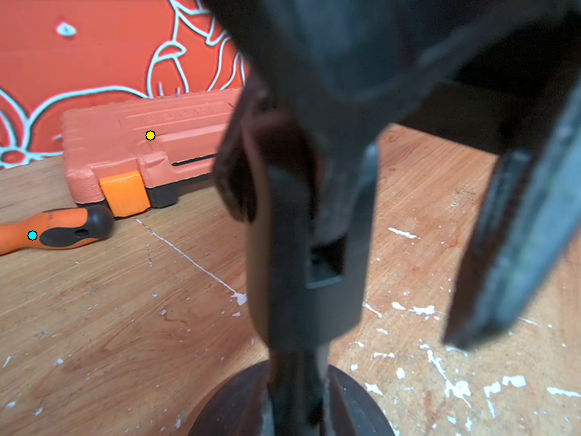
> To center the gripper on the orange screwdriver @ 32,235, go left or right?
Left
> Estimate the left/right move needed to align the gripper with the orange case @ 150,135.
Left by 16.2 cm
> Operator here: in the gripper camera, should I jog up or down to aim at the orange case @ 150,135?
Up
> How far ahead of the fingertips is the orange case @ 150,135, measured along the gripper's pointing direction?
26.4 cm
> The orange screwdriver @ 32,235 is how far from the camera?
24.1 cm
